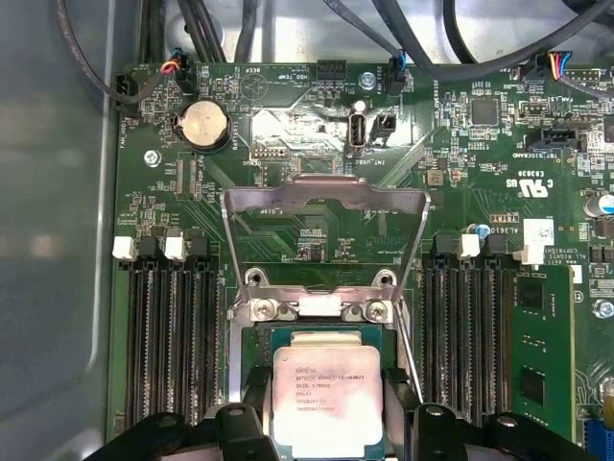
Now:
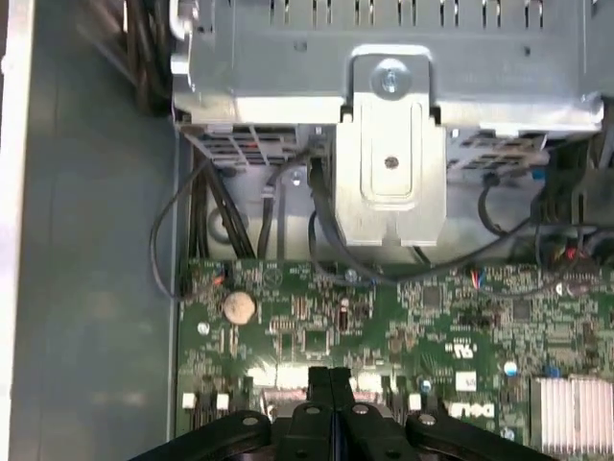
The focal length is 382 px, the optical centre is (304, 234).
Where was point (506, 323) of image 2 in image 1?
[594, 147]
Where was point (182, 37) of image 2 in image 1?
out of view
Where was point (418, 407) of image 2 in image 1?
[476, 252]
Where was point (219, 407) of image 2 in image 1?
[169, 256]
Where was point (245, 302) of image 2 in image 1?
[212, 114]
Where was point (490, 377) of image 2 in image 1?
[575, 227]
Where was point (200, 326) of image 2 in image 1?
[149, 154]
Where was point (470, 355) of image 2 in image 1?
[544, 194]
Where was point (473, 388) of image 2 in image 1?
[550, 242]
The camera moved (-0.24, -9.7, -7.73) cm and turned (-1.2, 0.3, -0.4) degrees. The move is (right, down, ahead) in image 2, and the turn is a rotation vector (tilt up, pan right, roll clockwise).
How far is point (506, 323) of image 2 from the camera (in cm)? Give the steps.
Same point in image 1: (594, 147)
Lens distortion: small
Corrected for the turn = (594, 147) rotated by (1.2, -0.3, 0.4) degrees = (593, 141)
Disparity in y = 141 − 323 = -182 px
Pixels from centre = 141 − 234 = -93 px
Depth = (focal length × move down − pixels from centre × move ahead) ÷ disparity = (382 × (-9.7) − (-93) × (-7.73)) ÷ (-182) = (-3705.4 − 718.89) ÷ (-182) = -4424.29 ÷ (-182) = 24.3 cm
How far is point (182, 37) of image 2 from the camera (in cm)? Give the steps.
Same point in image 1: out of view, so can't triangulate
Estimated depth ≈ 16.4 cm
